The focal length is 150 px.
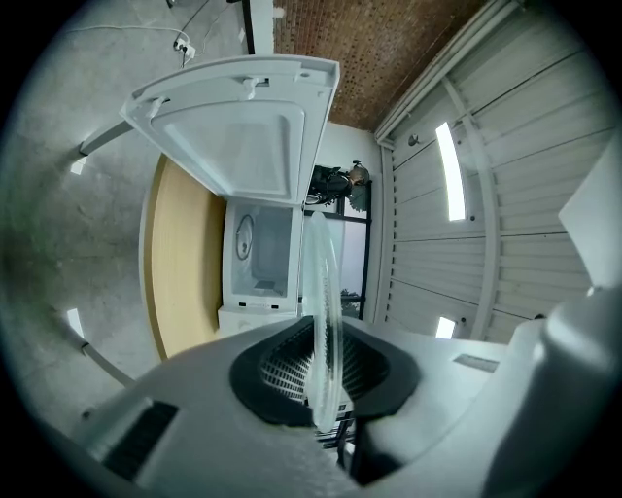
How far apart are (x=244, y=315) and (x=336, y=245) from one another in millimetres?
2763

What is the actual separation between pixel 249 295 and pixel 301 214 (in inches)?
11.72

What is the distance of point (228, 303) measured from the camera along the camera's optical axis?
401mm

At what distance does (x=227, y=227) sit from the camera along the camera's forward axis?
15.89 inches

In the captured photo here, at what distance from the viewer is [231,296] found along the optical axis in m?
0.406

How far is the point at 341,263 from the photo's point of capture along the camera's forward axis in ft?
10.207

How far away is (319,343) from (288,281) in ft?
1.159

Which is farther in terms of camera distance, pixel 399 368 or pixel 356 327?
pixel 356 327

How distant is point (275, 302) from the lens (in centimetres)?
42.8

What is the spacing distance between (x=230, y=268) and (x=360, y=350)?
449 mm

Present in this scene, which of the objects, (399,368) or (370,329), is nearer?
(399,368)

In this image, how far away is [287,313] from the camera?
0.422 m

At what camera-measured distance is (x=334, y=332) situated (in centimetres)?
9.0

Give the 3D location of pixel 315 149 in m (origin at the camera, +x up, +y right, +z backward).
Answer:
(0.137, 0.001, -0.183)

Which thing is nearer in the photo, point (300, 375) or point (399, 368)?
point (399, 368)

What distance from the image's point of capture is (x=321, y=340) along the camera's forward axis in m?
0.094

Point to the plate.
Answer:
(321, 312)

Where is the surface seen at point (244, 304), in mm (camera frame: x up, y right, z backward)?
(-182, -219, -416)
